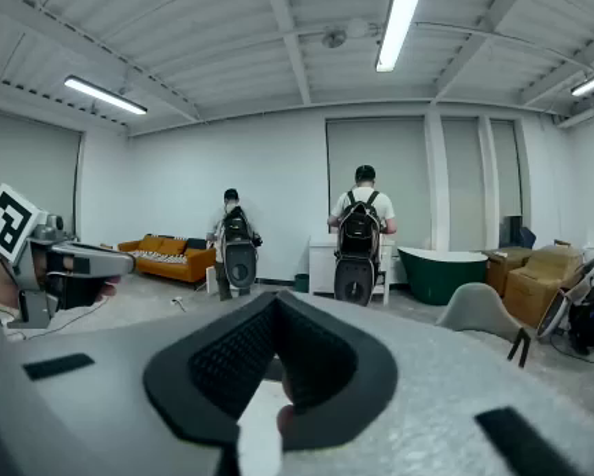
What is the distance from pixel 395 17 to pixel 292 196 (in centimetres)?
246.6

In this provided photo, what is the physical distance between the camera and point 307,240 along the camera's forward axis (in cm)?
310.1

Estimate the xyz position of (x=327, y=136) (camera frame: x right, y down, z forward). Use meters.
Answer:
(0.503, -1.519, 2.909)

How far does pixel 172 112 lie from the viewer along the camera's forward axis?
2.79m

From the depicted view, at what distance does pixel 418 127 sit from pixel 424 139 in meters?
0.21

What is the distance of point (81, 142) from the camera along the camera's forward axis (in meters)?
2.32

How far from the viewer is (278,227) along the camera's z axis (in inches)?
123.49

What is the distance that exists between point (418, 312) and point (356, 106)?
2.90 meters

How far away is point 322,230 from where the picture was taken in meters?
3.06

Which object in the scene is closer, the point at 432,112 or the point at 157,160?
the point at 432,112

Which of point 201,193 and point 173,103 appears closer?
point 173,103

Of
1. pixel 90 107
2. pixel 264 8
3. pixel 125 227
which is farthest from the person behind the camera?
pixel 125 227

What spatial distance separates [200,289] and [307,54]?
3377 millimetres

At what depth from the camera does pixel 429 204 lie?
285.8 cm

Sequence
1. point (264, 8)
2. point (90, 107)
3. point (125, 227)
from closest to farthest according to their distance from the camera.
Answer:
point (264, 8) < point (90, 107) < point (125, 227)

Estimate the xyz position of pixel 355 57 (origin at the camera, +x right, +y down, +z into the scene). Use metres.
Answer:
(0.719, -1.948, 1.729)

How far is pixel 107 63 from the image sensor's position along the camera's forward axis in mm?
1101

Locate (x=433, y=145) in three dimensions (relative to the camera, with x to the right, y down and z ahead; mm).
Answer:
(2034, -1241, 2565)

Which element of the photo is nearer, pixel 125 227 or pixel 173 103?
pixel 173 103

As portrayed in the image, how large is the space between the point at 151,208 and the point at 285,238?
8.926 feet

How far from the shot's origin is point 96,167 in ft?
8.93

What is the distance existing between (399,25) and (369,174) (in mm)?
1306

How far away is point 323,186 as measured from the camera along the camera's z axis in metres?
2.96
